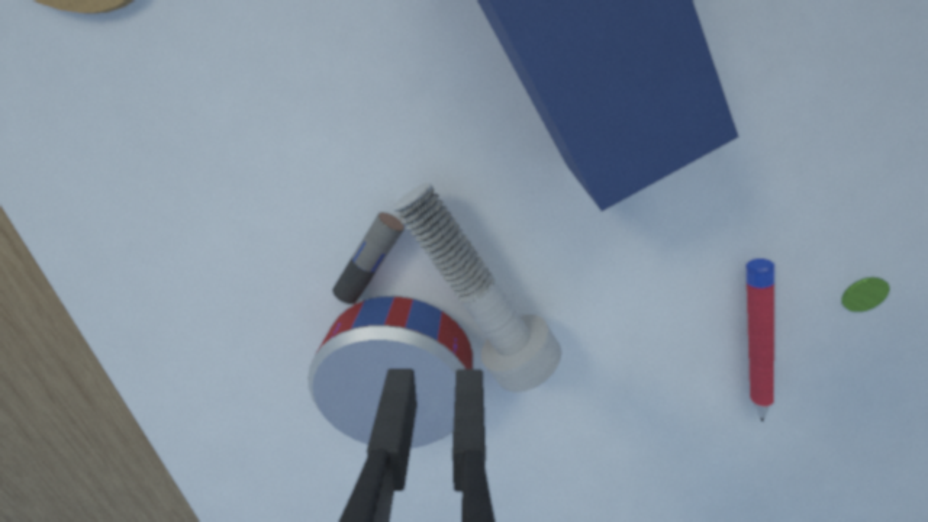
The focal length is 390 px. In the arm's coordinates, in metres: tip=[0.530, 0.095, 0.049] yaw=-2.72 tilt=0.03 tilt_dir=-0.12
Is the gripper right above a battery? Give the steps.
Battery: at (367, 257)
Spot straight below the gripper: (452, 274)
Offset right in the picture ≈ -0.041 m
Offset up in the picture ≈ 0.002 m
Picture right, in the arm's axes = (cos(yaw), sin(yaw)) = (cos(-2.72), sin(-2.72)) = (-0.912, -0.409)
Picture up, in the arm's axes = (-sin(yaw), cos(yaw)) = (0.409, -0.912)
Move = offset right × picture right + offset up × picture up = -0.041 × (-0.912, -0.409) + 0.002 × (0.409, -0.912) = (0.038, 0.015) m
New position = tip + move = (0.530, 0.095) + (0.038, 0.015) = (0.568, 0.110) m
Distance to move = √(0.038² + 0.015²) = 0.041 m
Lined up (within 0.02 m)? 0.041 ≥ 0.02, so no
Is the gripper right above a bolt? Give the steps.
Bolt: at (482, 296)
Spot straight below the gripper: (452, 274)
Offset right in the picture ≈ 0.013 m
Offset up in the picture ≈ -0.009 m
Picture right, in the arm's axes = (cos(yaw), sin(yaw)) = (cos(-2.72), sin(-2.72)) = (-0.912, -0.409)
Picture up, in the arm's axes = (-sin(yaw), cos(yaw)) = (0.409, -0.912)
Move = offset right × picture right + offset up × picture up = 0.013 × (-0.912, -0.409) + (-0.009) × (0.409, -0.912) = (-0.016, 0.003) m
New position = tip + move = (0.530, 0.095) + (-0.016, 0.003) = (0.514, 0.098) m
Distance to move = √((-0.016)² + 0.003²) = 0.016 m
Lined up (within 0.02 m)? 0.016 < 0.02, so yes
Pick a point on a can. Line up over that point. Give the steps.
Can: at (382, 347)
Spot straight below the gripper: (452, 274)
Offset right in the picture ≈ -0.033 m
Offset up in the picture ≈ -0.035 m
Picture right, in the arm's axes = (cos(yaw), sin(yaw)) = (cos(-2.72), sin(-2.72)) = (-0.912, -0.409)
Picture up, in the arm's axes = (-sin(yaw), cos(yaw)) = (0.409, -0.912)
Move = offset right × picture right + offset up × picture up = -0.033 × (-0.912, -0.409) + (-0.035) × (0.409, -0.912) = (0.016, 0.045) m
New position = tip + move = (0.530, 0.095) + (0.016, 0.045) = (0.546, 0.140) m
Distance to move = √(0.016² + 0.045²) = 0.048 m
Lined up before the move (within 0.02 m)? 0.048 ≥ 0.02, so no
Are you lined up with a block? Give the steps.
Block: at (616, 86)
Spot straight below the gripper: (452, 274)
Offset right in the picture ≈ 0.049 m
Offset up in the picture ≈ 0.078 m
Picture right, in the arm's axes = (cos(yaw), sin(yaw)) = (cos(-2.72), sin(-2.72)) = (-0.912, -0.409)
Picture up, in the arm's axes = (-sin(yaw), cos(yaw)) = (0.409, -0.912)
Move = offset right × picture right + offset up × picture up = 0.049 × (-0.912, -0.409) + 0.078 × (0.409, -0.912) = (-0.013, -0.091) m
New position = tip + move = (0.530, 0.095) + (-0.013, -0.091) = (0.517, 0.004) m
Distance to move = √((-0.013)² + (-0.091)²) = 0.092 m
Lined up (within 0.02 m)? 0.092 ≥ 0.02, so no
